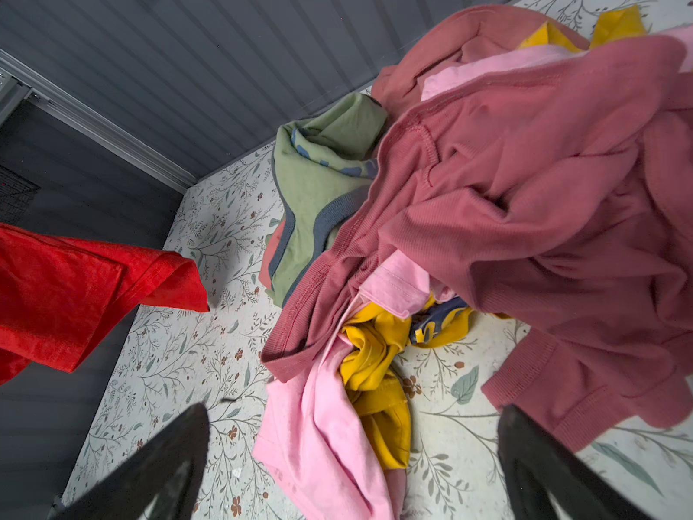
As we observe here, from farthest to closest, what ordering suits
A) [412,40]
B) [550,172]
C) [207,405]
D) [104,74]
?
[104,74] > [412,40] > [207,405] > [550,172]

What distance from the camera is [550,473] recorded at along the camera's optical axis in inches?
2.84

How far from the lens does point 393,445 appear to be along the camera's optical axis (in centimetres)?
24.6

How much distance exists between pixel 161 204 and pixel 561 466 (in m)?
1.00

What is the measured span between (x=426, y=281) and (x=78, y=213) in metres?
0.85

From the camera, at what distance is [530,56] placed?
0.23 metres

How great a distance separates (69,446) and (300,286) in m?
0.76

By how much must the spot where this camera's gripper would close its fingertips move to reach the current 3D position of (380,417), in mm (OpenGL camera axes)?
(29, -80, -163)

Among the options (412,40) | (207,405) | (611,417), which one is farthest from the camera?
(412,40)

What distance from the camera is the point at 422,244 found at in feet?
0.59

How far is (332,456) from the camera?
24.3 centimetres

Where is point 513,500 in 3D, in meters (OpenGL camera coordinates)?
(0.051, -0.068, -0.088)

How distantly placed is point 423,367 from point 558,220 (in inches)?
6.66

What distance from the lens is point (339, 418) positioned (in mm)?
237

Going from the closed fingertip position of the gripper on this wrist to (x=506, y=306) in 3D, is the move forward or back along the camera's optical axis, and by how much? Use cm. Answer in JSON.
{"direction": "forward", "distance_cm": 7.4}

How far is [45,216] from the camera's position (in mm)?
655

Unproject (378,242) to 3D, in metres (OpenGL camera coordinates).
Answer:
(0.026, 0.013, -0.236)

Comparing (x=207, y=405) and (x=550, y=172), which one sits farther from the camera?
(x=207, y=405)

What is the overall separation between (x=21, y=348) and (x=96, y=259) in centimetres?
11.6

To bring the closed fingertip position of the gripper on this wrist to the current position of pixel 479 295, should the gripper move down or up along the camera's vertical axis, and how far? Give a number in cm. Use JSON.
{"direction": "up", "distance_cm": 2.9}

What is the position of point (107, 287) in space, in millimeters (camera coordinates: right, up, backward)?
(-313, -33, -394)

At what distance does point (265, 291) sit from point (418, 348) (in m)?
0.24

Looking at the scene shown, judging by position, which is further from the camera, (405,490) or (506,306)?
(405,490)

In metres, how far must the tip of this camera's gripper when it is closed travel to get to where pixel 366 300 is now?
0.15

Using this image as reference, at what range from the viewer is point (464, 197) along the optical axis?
0.586 ft

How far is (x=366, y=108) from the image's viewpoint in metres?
0.28

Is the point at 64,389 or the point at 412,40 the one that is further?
the point at 64,389
